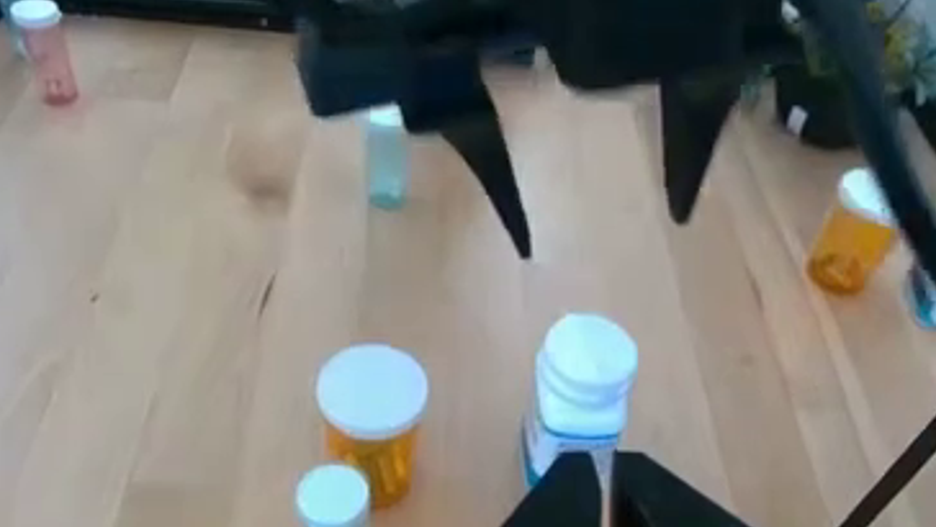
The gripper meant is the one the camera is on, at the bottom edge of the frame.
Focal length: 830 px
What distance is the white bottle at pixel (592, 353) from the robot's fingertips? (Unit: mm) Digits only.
239
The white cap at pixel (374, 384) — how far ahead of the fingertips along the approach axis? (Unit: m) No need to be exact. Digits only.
0.22
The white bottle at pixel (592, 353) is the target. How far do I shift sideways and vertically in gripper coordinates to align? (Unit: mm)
right: 21 and down: 64
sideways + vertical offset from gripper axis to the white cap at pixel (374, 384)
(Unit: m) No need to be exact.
left: 0.07 and down: 0.08
